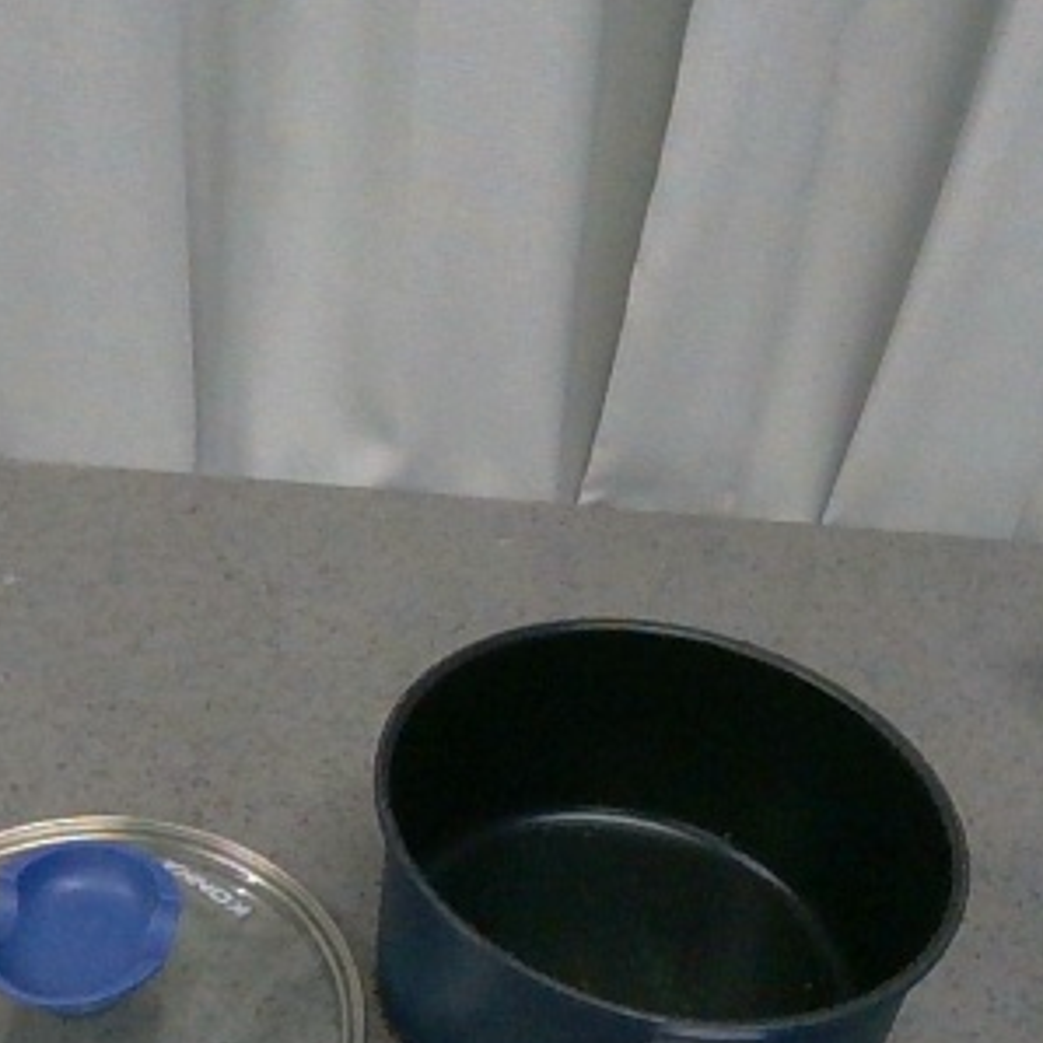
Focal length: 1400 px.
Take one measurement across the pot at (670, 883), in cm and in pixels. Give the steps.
Real size ~ 13.9 cm
Opposite edges: (382, 996), (884, 1036)
Apparent size = sqrt((884 - 382)**2 + (1036 - 996)**2) = 504 px
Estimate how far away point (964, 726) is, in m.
0.586
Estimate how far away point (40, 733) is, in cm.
54.1
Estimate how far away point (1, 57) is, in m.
0.608
